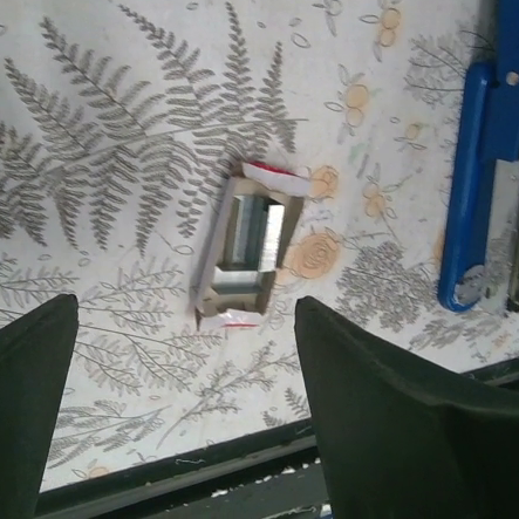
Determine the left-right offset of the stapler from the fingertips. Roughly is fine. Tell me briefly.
For the stapler: 18 centimeters to the right.

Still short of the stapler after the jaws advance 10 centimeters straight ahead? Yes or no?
No

